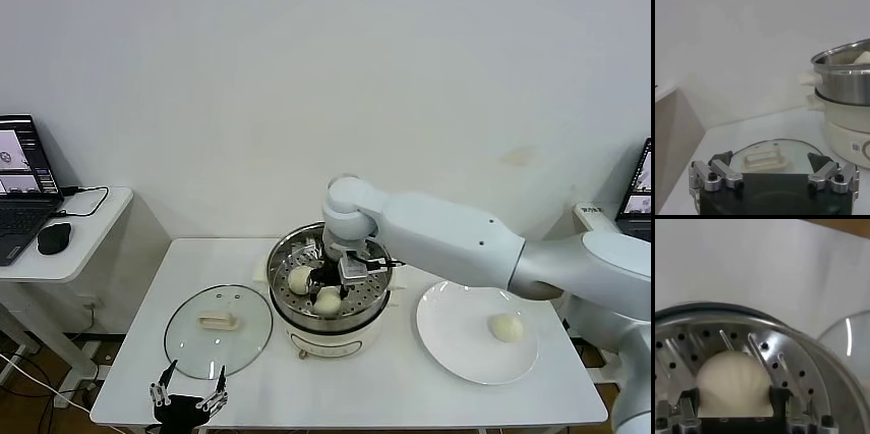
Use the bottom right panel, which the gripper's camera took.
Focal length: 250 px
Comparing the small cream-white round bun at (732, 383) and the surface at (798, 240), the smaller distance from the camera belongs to the small cream-white round bun at (732, 383).
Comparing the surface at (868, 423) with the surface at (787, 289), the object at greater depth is the surface at (787, 289).
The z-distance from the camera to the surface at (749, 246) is thirty-nine centimetres.
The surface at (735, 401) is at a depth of twenty-two centimetres.
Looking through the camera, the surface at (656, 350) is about twenty-three centimetres away.
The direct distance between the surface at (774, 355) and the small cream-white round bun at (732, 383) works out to seven centimetres.
